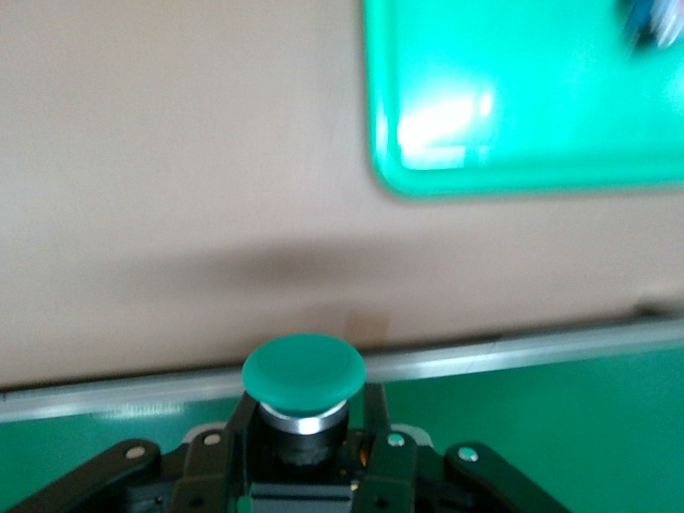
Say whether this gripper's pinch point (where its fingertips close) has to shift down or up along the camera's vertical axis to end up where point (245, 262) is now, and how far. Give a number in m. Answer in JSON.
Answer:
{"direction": "up", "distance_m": 0.057}

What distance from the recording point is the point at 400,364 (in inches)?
8.75

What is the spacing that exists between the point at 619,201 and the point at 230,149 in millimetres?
260

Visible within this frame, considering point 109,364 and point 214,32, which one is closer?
point 214,32

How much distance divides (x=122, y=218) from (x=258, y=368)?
0.652ft

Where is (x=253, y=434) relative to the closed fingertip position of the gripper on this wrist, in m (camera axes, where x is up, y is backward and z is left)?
(0.003, 0.031, 0.018)

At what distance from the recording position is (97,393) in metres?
0.224

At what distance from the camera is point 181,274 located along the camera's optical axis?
28.2 cm

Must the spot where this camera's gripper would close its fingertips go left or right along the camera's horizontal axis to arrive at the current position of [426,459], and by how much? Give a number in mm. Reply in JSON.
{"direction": "right", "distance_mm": 34}

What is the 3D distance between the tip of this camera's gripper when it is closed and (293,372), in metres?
0.043

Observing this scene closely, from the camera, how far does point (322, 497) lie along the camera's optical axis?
0.120m

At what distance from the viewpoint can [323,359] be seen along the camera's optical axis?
0.137m

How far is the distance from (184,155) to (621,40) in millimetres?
289

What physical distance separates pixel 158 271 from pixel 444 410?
0.668ft

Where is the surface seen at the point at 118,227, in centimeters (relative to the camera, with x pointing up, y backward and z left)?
(2.1, -27.7, 15.3)

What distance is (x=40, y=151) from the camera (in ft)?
0.884

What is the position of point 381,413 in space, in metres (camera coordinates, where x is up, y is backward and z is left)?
(-0.050, -0.134, -0.012)

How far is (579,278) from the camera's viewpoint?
0.282 metres

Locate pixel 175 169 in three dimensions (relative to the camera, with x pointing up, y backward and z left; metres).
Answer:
(0.059, -0.271, 0.111)

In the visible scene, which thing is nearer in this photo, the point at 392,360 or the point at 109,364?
the point at 392,360

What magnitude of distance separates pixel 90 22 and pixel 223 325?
21.1cm

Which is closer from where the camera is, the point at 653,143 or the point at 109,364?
the point at 653,143

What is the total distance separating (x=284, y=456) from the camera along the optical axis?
0.124 metres

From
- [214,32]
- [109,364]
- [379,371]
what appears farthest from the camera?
[109,364]

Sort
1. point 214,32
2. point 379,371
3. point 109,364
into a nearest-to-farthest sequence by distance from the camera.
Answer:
point 379,371
point 214,32
point 109,364

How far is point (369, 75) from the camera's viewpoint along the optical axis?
241 mm

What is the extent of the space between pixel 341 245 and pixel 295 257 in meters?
0.032
